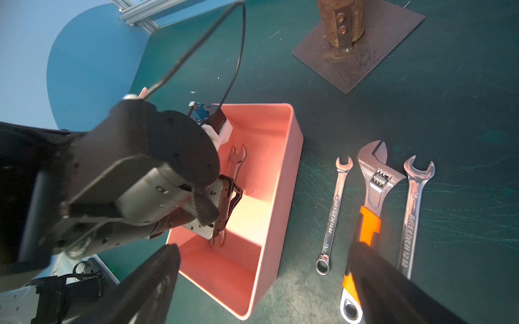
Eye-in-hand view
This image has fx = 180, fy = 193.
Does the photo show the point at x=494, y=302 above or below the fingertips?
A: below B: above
A: below
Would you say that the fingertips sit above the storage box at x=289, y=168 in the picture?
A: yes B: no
B: no
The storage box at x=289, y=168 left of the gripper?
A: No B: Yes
A: No
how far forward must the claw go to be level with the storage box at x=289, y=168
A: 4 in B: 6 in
B: 6 in
